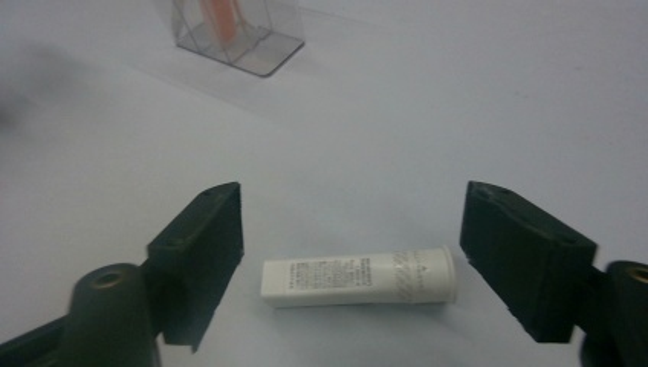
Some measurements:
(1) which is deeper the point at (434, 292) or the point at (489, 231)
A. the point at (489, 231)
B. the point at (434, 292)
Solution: B
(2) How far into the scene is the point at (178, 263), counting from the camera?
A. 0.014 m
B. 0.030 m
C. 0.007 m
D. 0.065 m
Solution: D
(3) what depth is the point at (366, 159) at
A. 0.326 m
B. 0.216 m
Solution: B
